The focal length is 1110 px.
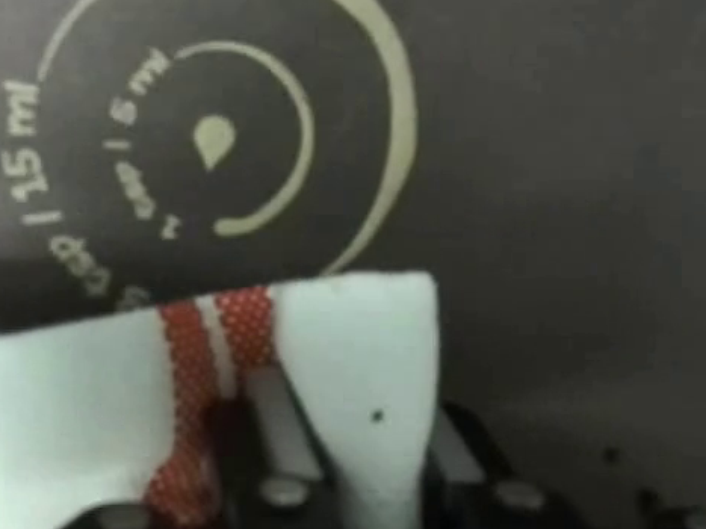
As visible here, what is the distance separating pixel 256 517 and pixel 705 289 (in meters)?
0.102

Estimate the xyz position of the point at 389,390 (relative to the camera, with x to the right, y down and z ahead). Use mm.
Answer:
(5, 17, 155)

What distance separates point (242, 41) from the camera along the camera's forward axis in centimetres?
16.8

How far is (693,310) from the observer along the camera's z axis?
0.197m

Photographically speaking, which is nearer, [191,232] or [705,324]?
[191,232]

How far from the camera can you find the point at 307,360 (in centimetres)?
15.7

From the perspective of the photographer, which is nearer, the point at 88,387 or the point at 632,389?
the point at 88,387

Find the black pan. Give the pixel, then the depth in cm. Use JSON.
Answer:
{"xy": [203, 83], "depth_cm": 16.8}

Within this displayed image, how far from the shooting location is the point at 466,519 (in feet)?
0.428

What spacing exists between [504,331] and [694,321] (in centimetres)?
3.2

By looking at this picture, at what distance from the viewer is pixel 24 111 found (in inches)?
6.40

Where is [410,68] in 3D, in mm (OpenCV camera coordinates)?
(8, -30, 176)

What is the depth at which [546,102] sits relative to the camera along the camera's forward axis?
0.597ft

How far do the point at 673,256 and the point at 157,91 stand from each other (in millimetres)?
88

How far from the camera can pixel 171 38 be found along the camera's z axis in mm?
165

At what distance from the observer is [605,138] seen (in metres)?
0.186
